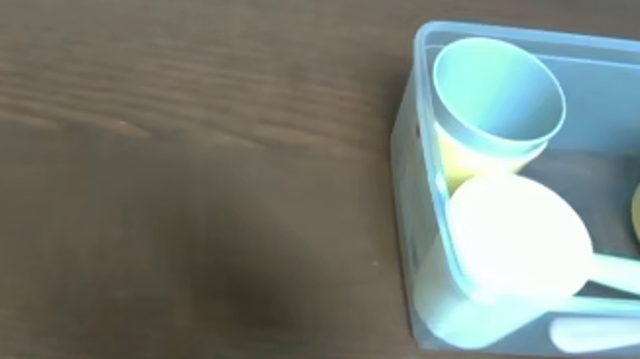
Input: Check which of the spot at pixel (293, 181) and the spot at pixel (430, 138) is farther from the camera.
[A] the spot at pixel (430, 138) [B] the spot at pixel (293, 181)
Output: [B]
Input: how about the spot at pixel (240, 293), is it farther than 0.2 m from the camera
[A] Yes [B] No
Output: [A]
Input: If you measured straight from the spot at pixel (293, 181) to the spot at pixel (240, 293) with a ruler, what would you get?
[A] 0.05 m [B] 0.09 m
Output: [B]
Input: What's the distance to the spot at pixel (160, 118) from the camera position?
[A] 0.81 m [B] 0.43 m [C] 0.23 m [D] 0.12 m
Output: [B]
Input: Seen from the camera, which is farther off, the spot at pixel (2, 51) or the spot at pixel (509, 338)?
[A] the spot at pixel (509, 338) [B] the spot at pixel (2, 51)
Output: [B]
